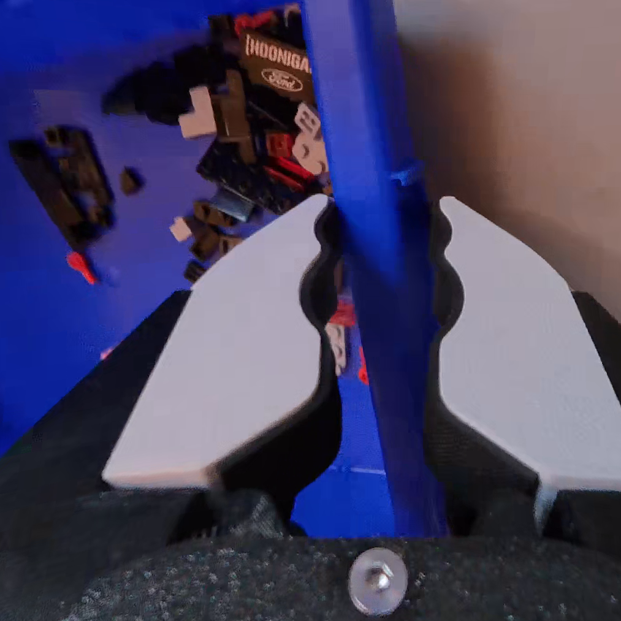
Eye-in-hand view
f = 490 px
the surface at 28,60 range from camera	0.20 m
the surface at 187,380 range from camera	0.08 m
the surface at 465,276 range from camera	0.09 m
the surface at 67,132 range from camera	0.21 m
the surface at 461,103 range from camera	0.14 m
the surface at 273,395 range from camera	0.08 m
